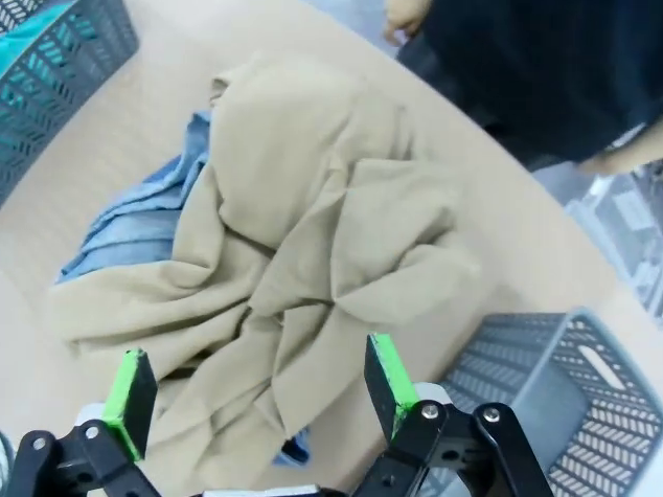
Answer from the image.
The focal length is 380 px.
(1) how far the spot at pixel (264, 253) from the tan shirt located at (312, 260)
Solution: Close to 3.2 cm.
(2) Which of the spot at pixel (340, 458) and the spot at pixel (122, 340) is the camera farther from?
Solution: The spot at pixel (340, 458) is further away.
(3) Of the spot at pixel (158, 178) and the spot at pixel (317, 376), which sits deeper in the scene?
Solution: That would be the spot at pixel (158, 178).
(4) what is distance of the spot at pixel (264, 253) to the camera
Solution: That's 23.0 cm.
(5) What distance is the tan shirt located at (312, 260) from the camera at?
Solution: Depth: 22.0 cm.
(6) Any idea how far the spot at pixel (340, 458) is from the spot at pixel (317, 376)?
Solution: I get 16.7 cm.
